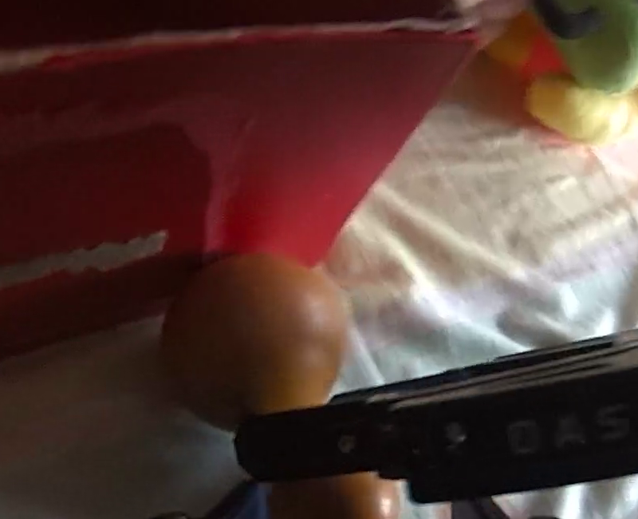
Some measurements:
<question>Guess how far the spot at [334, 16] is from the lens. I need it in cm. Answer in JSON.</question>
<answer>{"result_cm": 17.3}</answer>
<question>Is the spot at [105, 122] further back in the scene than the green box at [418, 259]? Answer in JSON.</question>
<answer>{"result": null}</answer>
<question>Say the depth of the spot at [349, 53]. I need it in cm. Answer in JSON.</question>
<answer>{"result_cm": 11.7}</answer>
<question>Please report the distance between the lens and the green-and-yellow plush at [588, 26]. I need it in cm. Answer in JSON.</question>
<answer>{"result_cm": 23.5}</answer>
